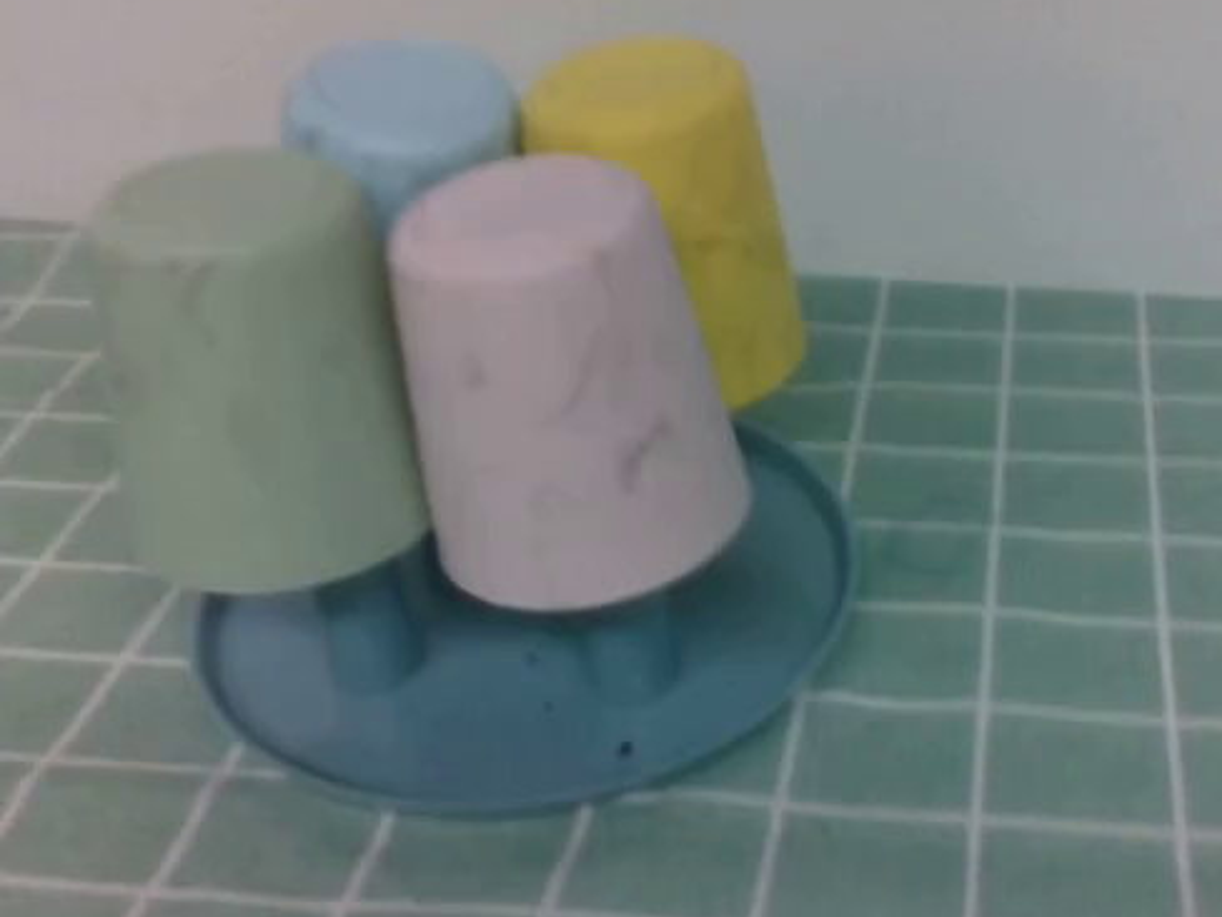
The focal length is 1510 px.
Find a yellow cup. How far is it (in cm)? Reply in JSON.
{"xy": [659, 106], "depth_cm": 35.6}
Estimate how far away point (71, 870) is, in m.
0.347
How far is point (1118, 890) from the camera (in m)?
0.340
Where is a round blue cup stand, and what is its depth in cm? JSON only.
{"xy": [409, 695], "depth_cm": 39.3}
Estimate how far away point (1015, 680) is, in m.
0.394
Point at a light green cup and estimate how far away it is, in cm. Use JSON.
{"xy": [241, 284], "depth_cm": 30.9}
